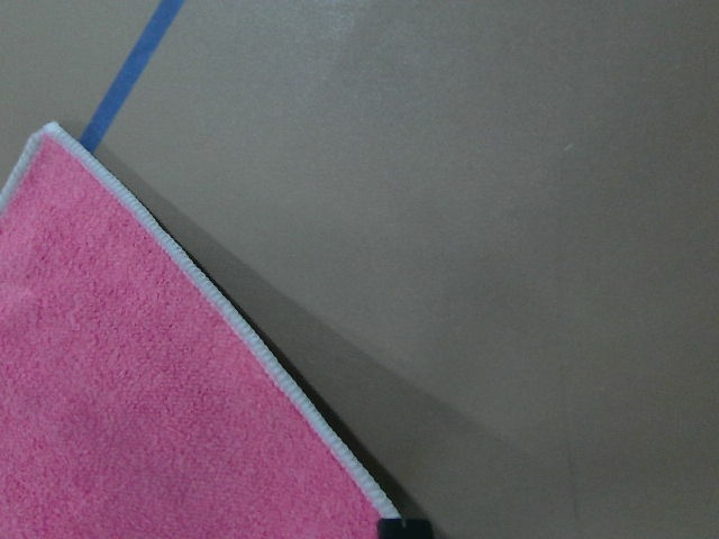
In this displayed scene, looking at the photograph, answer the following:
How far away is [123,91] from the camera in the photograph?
0.733ft

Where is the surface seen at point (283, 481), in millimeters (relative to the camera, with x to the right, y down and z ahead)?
(-27, 76, 185)

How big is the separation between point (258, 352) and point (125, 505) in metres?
0.081

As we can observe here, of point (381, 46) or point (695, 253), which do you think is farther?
point (381, 46)

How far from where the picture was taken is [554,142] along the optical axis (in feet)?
0.565

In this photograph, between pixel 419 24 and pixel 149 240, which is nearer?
pixel 419 24

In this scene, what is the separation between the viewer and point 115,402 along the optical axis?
207 millimetres

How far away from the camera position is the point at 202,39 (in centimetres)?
21.2

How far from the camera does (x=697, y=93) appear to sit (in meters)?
0.160

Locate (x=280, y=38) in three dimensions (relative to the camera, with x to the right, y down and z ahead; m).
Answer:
(-0.031, -0.089, 0.202)

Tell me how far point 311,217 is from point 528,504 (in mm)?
126

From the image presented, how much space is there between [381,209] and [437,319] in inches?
1.75

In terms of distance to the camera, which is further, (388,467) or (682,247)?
(388,467)

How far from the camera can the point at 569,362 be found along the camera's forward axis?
17.0 centimetres

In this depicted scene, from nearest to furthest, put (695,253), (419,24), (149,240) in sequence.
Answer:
(695,253) < (419,24) < (149,240)

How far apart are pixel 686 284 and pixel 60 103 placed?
10.24 inches

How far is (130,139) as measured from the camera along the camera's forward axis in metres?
0.222

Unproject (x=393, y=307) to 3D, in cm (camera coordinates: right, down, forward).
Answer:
(1.2, 1.4, 18.7)

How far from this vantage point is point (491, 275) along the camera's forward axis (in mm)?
177

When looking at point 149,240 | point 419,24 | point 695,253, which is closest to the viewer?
point 695,253

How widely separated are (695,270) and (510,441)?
0.080 meters

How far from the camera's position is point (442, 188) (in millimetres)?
183
